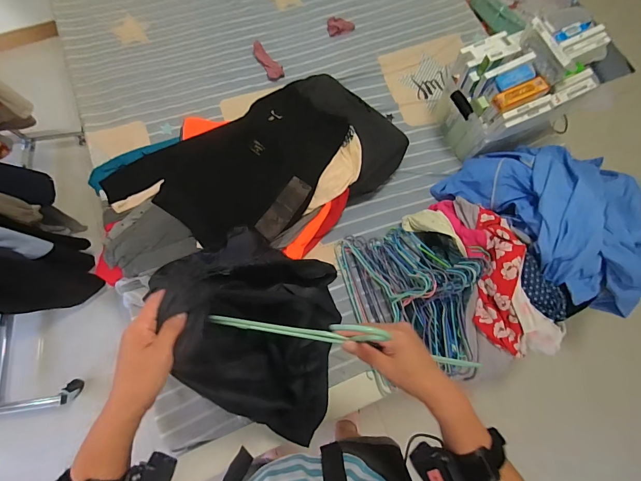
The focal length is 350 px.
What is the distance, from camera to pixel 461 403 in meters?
0.403

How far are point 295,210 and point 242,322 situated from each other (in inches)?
21.93

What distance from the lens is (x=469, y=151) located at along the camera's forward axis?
1.110m

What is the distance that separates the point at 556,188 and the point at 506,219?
14.0cm

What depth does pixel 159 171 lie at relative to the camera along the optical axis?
1123 millimetres

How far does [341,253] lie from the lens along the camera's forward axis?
41.92 inches

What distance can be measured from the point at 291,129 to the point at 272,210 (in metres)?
0.267

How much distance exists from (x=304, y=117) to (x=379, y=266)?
50.6cm

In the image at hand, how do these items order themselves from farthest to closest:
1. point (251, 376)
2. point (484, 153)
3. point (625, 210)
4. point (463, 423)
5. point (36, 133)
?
point (36, 133), point (484, 153), point (625, 210), point (251, 376), point (463, 423)

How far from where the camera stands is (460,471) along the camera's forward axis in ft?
1.286

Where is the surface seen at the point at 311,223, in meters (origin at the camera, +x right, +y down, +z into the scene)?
(-0.027, -0.050, 1.037)

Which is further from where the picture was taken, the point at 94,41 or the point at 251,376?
the point at 94,41

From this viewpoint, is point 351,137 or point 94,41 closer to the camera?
point 351,137

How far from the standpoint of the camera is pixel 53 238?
1.177 metres

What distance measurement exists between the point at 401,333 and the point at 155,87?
124.8 centimetres

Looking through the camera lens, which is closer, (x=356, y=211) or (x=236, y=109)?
(x=356, y=211)

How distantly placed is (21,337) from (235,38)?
54.89 inches

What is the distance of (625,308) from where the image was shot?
1010mm

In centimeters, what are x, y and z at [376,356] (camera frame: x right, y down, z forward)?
(6.8, 13.9, 42.4)

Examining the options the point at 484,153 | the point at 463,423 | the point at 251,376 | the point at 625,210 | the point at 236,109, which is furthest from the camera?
the point at 236,109

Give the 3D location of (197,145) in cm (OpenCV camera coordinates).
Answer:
(-39.6, -30.7, 114.1)

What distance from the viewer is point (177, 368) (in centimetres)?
41.9

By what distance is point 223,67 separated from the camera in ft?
4.152
